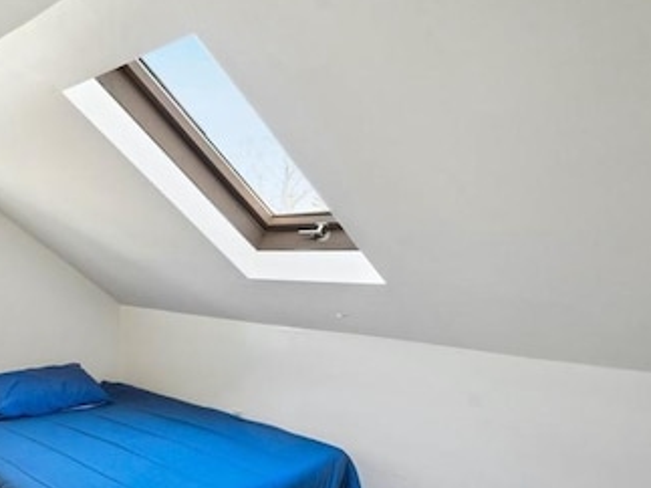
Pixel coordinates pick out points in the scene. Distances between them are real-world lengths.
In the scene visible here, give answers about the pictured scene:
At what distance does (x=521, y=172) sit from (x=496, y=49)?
16.3 inches

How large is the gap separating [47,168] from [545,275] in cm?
213

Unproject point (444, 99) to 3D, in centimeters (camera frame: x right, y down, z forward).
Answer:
(29, -37, 177)

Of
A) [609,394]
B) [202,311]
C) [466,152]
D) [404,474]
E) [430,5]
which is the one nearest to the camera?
[430,5]

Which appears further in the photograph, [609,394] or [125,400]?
[125,400]

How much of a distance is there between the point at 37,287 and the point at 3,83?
182cm

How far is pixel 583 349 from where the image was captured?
252 cm

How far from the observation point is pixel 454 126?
1842 millimetres

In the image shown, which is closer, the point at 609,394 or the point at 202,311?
the point at 609,394

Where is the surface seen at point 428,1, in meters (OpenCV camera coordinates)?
(0.21, -0.54, 1.54)

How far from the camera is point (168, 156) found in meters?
2.68

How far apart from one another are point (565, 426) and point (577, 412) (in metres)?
0.07

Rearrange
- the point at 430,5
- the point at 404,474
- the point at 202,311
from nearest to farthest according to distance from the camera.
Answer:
the point at 430,5 < the point at 404,474 < the point at 202,311

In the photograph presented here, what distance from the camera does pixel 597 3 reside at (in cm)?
144

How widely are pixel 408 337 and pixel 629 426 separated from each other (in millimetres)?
872

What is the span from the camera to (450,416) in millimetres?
2891

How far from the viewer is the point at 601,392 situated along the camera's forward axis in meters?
2.56

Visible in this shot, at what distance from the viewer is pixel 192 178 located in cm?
276

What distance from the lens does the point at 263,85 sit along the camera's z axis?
193 cm

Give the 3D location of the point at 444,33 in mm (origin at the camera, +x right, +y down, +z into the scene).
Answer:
(261, -485, 1605)

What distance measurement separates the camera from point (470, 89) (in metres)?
1.72

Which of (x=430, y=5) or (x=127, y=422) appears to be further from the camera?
(x=127, y=422)

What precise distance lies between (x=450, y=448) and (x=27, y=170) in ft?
7.63
